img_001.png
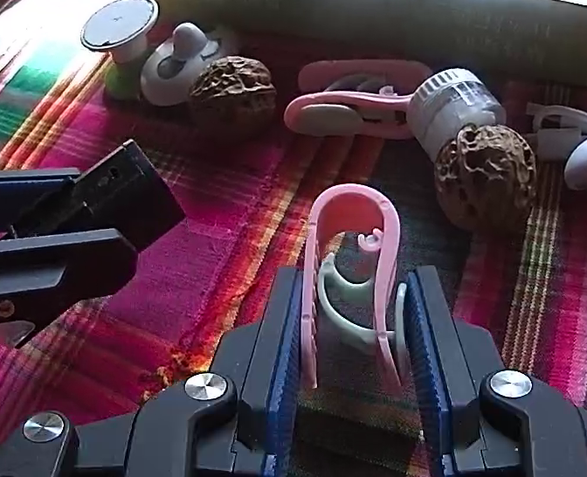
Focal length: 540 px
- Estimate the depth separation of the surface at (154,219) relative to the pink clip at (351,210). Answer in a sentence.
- Depth difference is 20 mm.
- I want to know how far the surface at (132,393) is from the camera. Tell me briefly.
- About 143 mm.
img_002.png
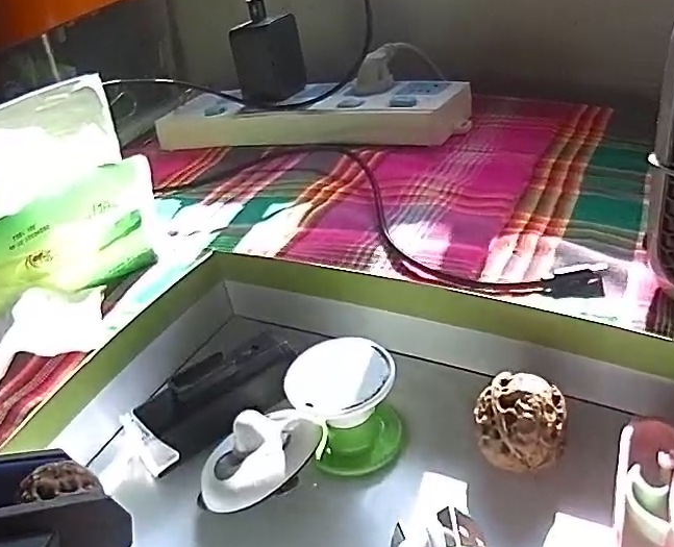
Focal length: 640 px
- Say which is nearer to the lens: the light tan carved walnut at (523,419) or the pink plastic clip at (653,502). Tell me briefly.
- Closer: the pink plastic clip
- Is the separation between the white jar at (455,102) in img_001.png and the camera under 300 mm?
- yes
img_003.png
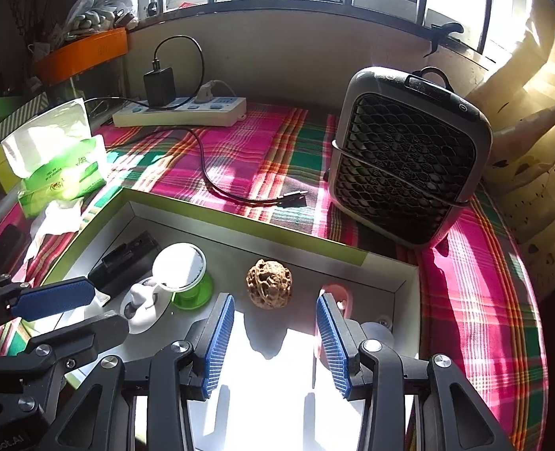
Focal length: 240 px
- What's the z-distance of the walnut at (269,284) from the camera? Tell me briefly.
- Around 139 mm.
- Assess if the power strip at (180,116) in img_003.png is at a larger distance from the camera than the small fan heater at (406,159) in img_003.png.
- yes
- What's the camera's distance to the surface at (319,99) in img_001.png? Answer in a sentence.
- I'd say 167 mm.
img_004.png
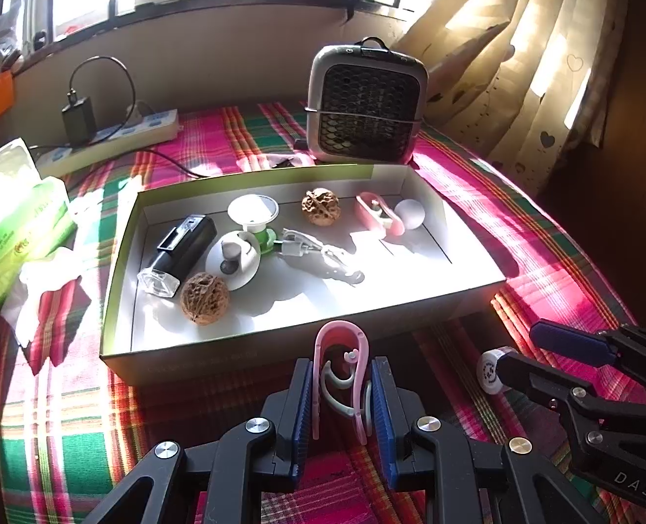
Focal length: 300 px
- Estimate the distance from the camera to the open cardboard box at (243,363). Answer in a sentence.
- The depth is 146 mm.
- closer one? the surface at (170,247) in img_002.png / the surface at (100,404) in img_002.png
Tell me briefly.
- the surface at (100,404) in img_002.png
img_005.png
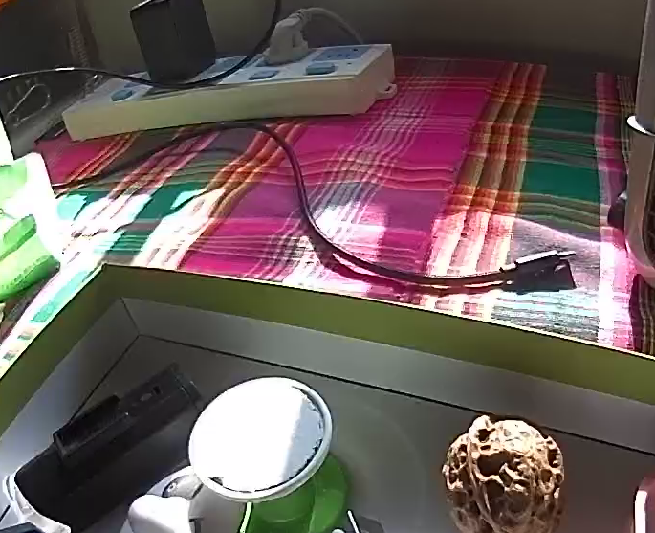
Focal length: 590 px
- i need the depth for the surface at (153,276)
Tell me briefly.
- Estimated at 189 mm.
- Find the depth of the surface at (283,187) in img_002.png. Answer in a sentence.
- Its depth is about 406 mm.
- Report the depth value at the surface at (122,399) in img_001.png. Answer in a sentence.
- The camera is 143 mm from the surface at (122,399) in img_001.png.
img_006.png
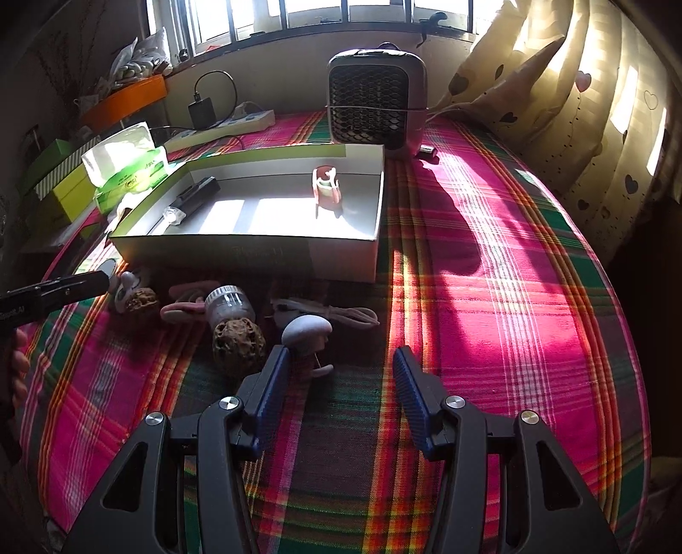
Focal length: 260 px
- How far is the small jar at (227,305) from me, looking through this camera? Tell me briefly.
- About 131 mm from the camera.
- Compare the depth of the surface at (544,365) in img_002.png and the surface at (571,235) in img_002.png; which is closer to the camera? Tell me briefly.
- Should be the surface at (544,365) in img_002.png.
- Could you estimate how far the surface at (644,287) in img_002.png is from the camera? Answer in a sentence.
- The camera is 255 mm from the surface at (644,287) in img_002.png.
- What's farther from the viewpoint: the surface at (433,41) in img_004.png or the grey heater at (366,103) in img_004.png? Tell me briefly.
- the surface at (433,41) in img_004.png
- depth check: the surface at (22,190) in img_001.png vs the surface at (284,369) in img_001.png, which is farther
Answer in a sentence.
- I'd go with the surface at (22,190) in img_001.png.
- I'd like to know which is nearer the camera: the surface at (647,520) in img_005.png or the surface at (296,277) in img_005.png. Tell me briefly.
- Closer: the surface at (647,520) in img_005.png
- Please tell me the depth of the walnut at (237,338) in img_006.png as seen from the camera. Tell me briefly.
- Roughly 117 mm from the viewpoint.
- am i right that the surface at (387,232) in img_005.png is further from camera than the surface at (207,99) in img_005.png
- no
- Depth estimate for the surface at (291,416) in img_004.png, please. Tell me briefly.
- Around 79 mm.
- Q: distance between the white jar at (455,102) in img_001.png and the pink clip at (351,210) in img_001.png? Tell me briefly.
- About 50 mm.
